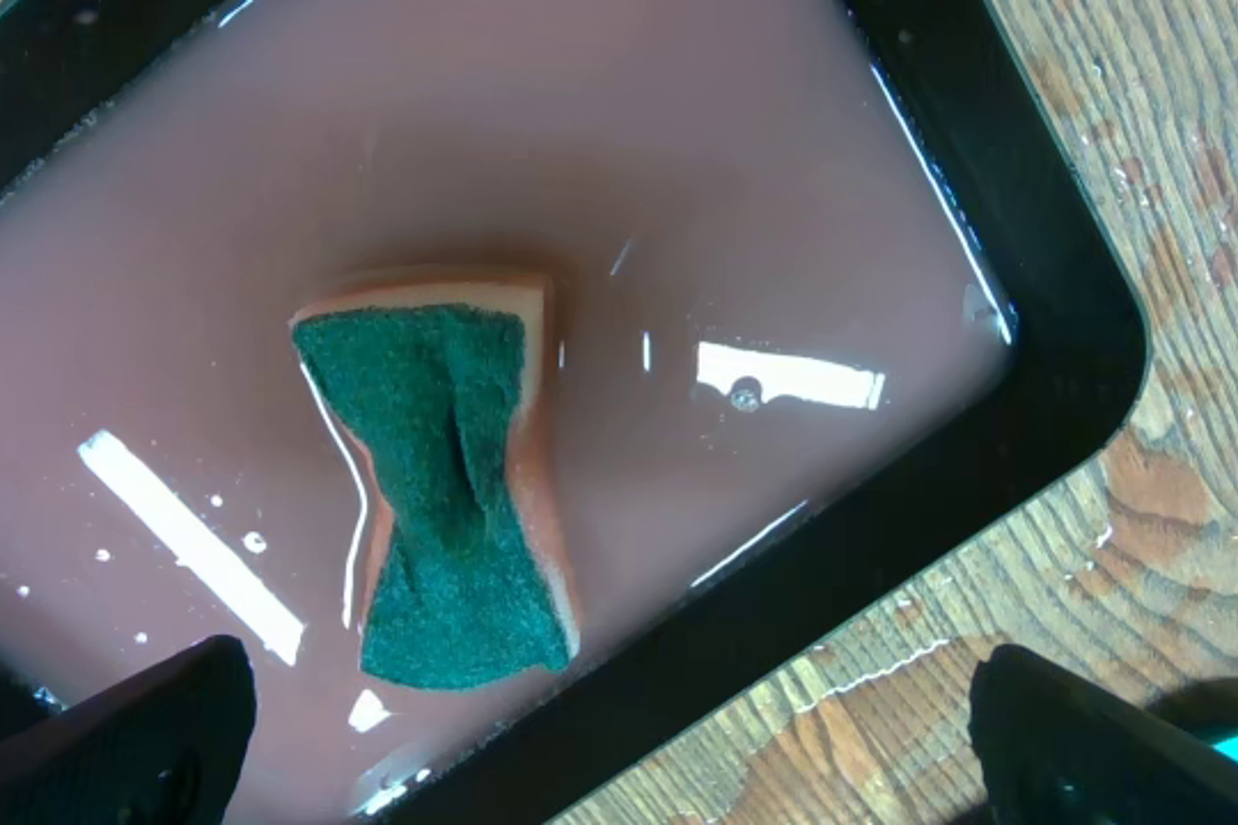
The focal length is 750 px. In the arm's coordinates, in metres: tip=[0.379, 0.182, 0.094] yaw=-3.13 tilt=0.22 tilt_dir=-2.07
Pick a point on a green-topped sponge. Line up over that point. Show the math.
Green-topped sponge: at (448, 493)
Going straight down, the gripper lands at: (571, 451)
Error right in the picture ≈ -0.027 m
Error up in the picture ≈ 0.000 m
Picture right, in the arm's axes = (cos(yaw), sin(yaw)) = (cos(-3.13), sin(-3.13)) = (-1.000, -0.012)
Picture up, in the arm's axes = (-sin(yaw), cos(yaw)) = (0.012, -1.000)
Move = error right · picture right + error up · picture up = -0.027 · (-1.000, -0.012) + 0.000 · (0.012, -1.000) = (0.027, 0.000) m
New position = tip + move = (0.379, 0.182) + (0.027, 0.000) = (0.406, 0.182) m
Length of the move = √(0.027² + 0.000²) = 0.027 m
Lined up before moving (within 0.02 m)? 0.027 ≥ 0.02, so no
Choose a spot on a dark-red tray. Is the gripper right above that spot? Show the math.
Dark-red tray: at (1025, 207)
Going straight down, the gripper lands at: (571, 451)
Error right in the picture ≈ 0.095 m
Error up in the picture ≈ 0.060 m
Picture right, in the arm's axes = (cos(yaw), sin(yaw)) = (cos(-3.13), sin(-3.13)) = (-1.000, -0.012)
Picture up, in the arm's axes = (-sin(yaw), cos(yaw)) = (0.012, -1.000)
Move = error right · picture right + error up · picture up = 0.095 · (-1.000, -0.012) + 0.060 · (0.012, -1.000) = (-0.094, -0.061) m
New position = tip + move = (0.379, 0.182) + (-0.094, -0.061) = (0.285, 0.121) m
Length of the move = √((-0.094)² + (-0.061)²) = 0.112 m
Lined up (within 0.02 m)? 0.112 ≥ 0.02, so no
